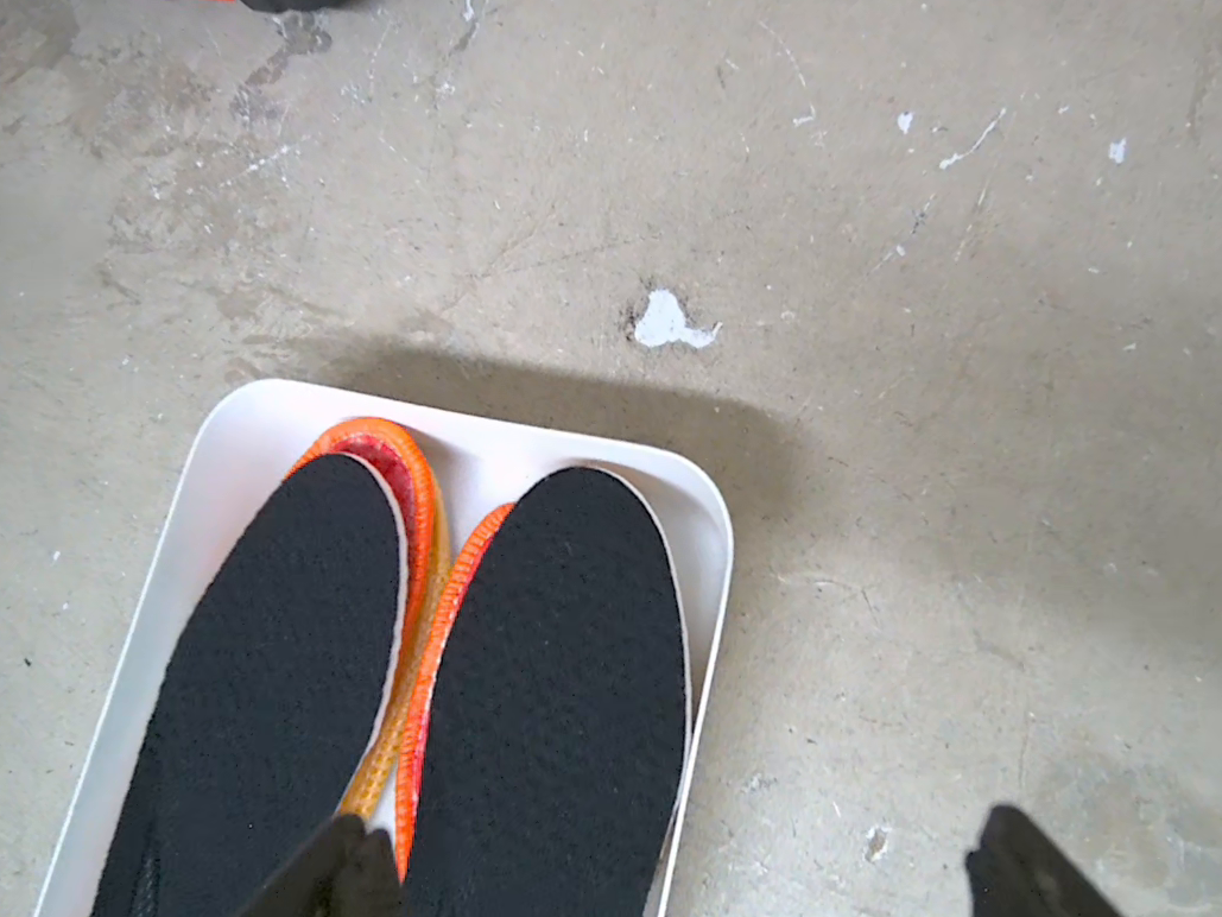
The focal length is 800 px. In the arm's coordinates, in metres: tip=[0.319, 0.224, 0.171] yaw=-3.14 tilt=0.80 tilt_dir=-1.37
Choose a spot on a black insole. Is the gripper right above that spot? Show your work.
Black insole: at (558, 716)
Where the gripper would land: (775, 754)
Error right in the picture ≈ -0.058 m
Error up in the picture ≈ 0.010 m
Picture right, in the arm's axes = (cos(yaw), sin(yaw)) = (cos(-3.14), sin(-3.14)) = (-1.000, -0.002)
Picture up, in the arm's axes = (-sin(yaw), cos(yaw)) = (0.002, -1.000)
Move = error right · picture right + error up · picture up = -0.058 · (-1.000, -0.002) + 0.010 · (0.002, -1.000) = (0.058, -0.010) m
Goal = tip + move = (0.319, 0.224) + (0.058, -0.010) = (0.377, 0.214) m
Length of the move = √(0.058² + (-0.010)²) = 0.059 m
Lined up (within 0.02 m)? 0.059 ≥ 0.02, so no
